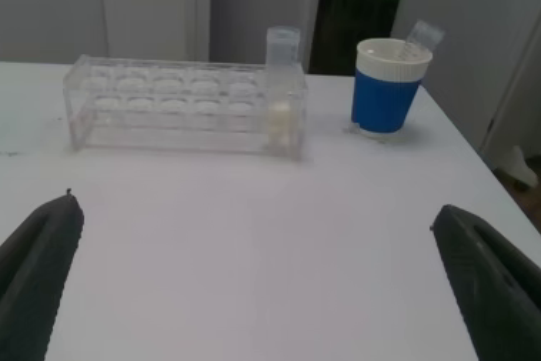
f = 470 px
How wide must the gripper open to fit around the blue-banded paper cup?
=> 6.5 cm.
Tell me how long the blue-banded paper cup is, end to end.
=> 10.2 cm.
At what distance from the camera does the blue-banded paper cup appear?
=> 47.0 cm.
